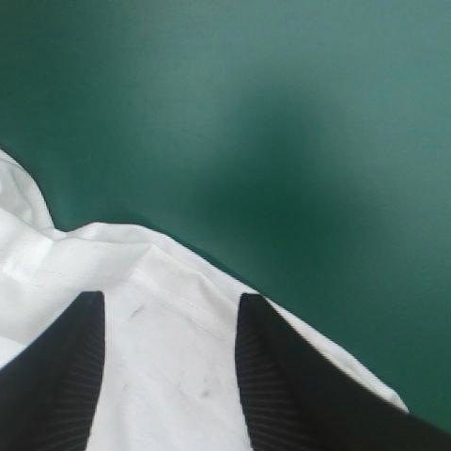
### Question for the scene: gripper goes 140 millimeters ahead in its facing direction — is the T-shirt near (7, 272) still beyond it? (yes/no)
No.

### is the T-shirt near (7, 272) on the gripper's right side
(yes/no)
No.

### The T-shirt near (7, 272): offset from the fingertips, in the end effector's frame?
73 millimeters to the left / 31 millimeters down / 83 millimeters forward.

